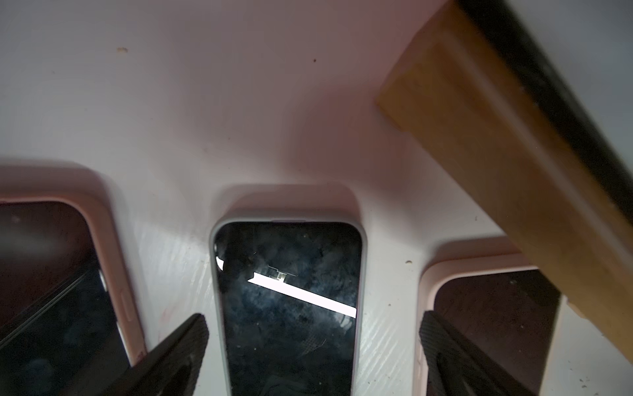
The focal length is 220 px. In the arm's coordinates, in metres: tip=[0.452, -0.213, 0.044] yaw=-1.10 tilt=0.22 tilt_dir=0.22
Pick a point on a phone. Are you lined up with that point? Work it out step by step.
Phone: pixel (288, 266)
Spot straight below the gripper: (312, 284)
Gap right in the picture: about -0.012 m
Gap up in the picture: about 0.011 m
Picture right, in the arm's axes = (cos(yaw), sin(yaw)) = (cos(-1.10), sin(-1.10)) = (0.454, -0.891)
Picture up, in the arm's axes = (-sin(yaw), cos(yaw)) = (0.891, 0.454)
Move = gap right * picture right + gap up * picture up = -0.012 * (0.454, -0.891) + 0.011 * (0.891, 0.454) = (0.004, 0.016) m
Target = tip + move = (0.452, -0.213) + (0.004, 0.016) = (0.456, -0.197) m
Length of the move = sqrt(0.004^2 + 0.016^2) = 0.016 m
Lined up (within 0.02 m)? 0.016 < 0.02, so yes
